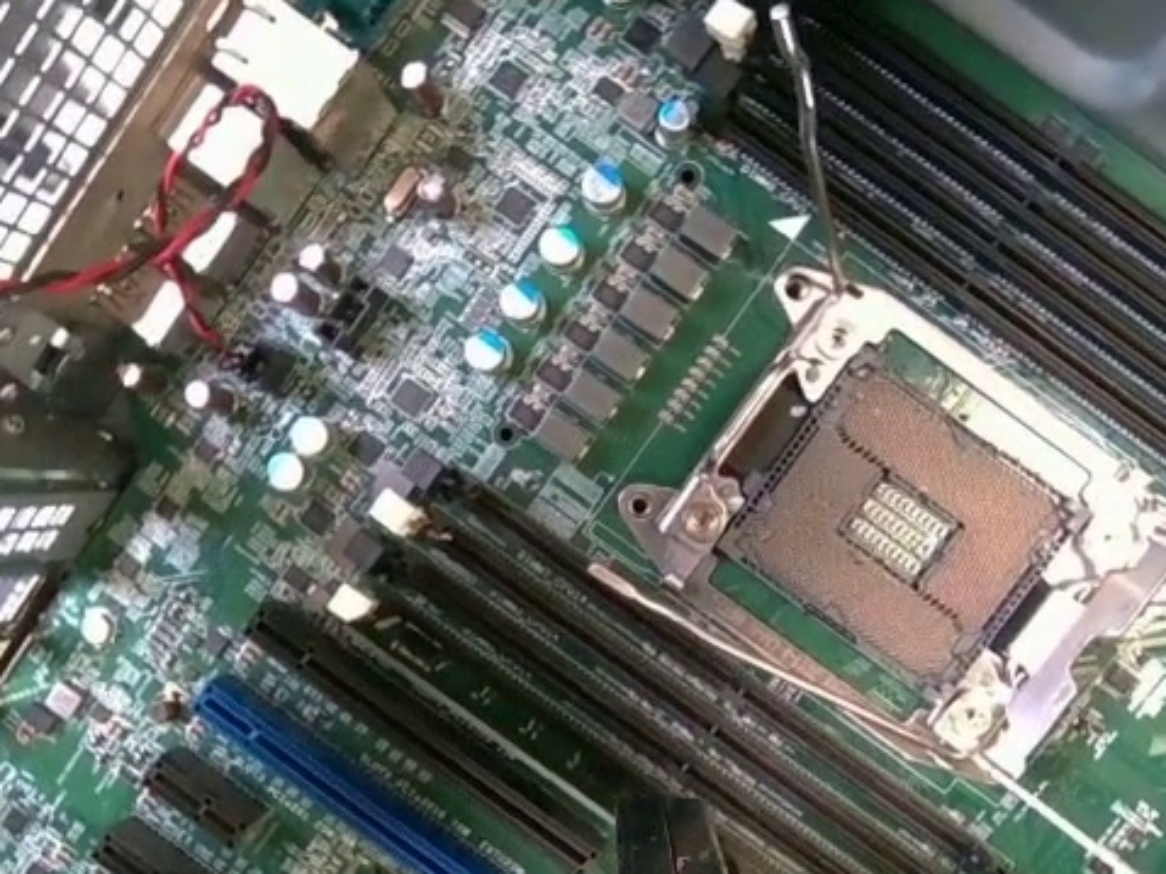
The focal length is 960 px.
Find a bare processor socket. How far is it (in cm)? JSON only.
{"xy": [897, 522], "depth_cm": 20.2}
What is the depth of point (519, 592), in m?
0.203
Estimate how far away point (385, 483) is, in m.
0.203
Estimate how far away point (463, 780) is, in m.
0.202
